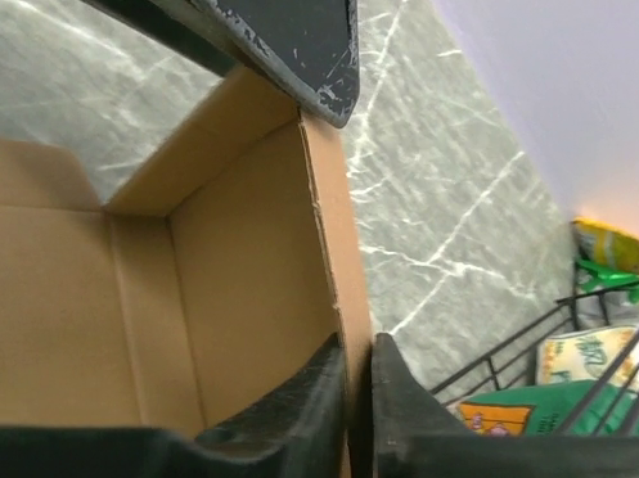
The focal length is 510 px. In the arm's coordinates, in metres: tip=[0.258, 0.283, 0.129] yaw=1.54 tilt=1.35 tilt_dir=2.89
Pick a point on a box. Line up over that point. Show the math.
Box: pixel (157, 307)
Going straight down, the gripper lands at: (180, 394)
Offset right in the picture ≈ -0.017 m
Offset up in the picture ≈ 0.037 m
Picture right, in the arm's axes = (cos(yaw), sin(yaw)) = (cos(1.54), sin(1.54)) = (0.031, 1.000)
Picture up, in the arm's axes = (-sin(yaw), cos(yaw)) = (-1.000, 0.031)
Move = offset right × picture right + offset up × picture up = -0.017 × (0.031, 1.000) + 0.037 × (-1.000, 0.031) = (-0.038, -0.016) m
New position = tip + move = (0.258, 0.283) + (-0.038, -0.016) = (0.220, 0.267) m
Length of the move = √((-0.038)² + (-0.016)²) = 0.041 m
Lined up already (within 0.02 m)? 0.041 ≥ 0.02, so no
